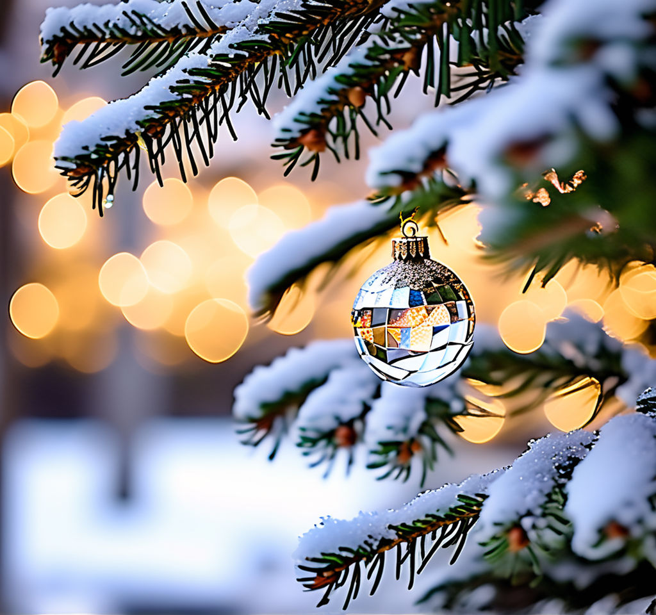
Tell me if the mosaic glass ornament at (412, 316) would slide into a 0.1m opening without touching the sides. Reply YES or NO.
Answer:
YES
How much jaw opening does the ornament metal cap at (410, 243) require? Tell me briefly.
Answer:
Around 0.018m across.
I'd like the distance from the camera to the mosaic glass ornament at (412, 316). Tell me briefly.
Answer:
The camera is 0.507m from the mosaic glass ornament at (412, 316).
